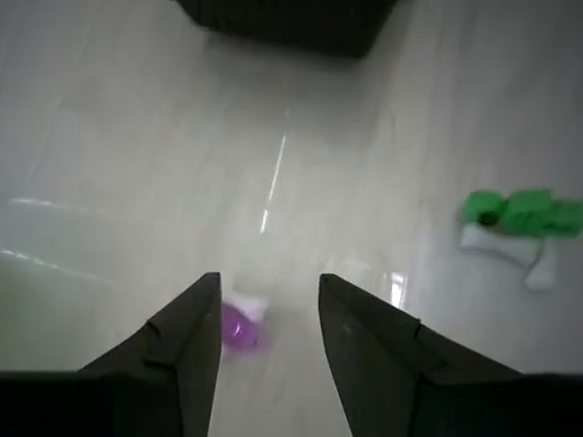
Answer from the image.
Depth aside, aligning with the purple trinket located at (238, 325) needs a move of 0.4 inches to the left and 1.3 inches down.
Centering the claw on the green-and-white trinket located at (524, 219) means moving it 3.6 inches to the right and 0.4 inches up.
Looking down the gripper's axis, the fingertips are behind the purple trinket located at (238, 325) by 1.3 inches.
